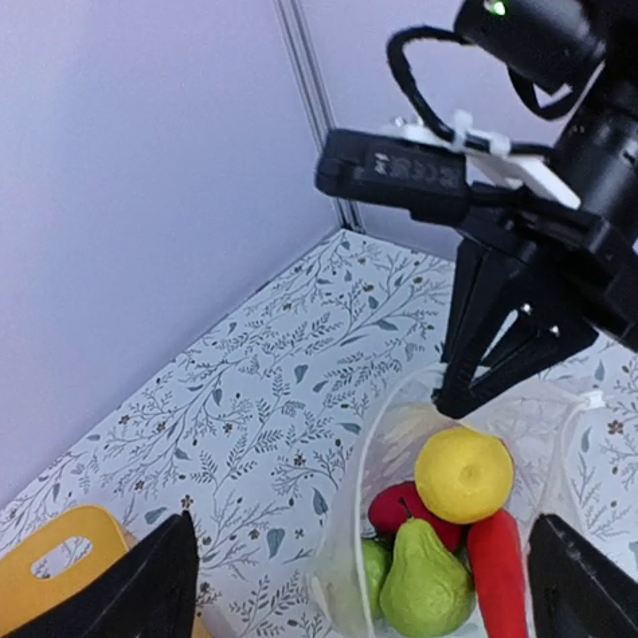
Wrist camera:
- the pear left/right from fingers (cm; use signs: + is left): -4.3
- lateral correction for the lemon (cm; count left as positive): -7.0
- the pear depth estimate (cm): 26.7
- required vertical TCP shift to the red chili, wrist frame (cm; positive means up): -18.2
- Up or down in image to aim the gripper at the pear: down
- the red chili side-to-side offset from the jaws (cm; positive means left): -9.1
